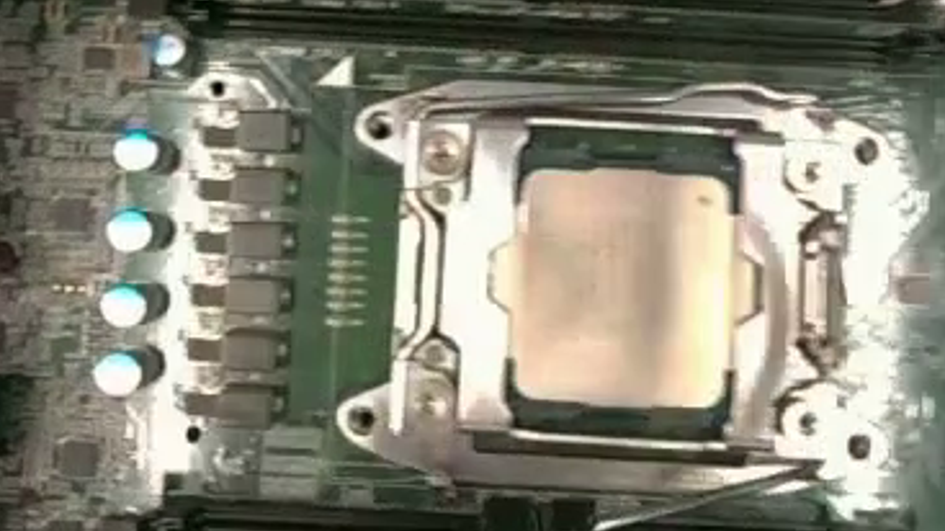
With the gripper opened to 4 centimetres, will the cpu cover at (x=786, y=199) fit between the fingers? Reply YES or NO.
NO
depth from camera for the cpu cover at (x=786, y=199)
The cpu cover at (x=786, y=199) sits about 19.1 centimetres away.
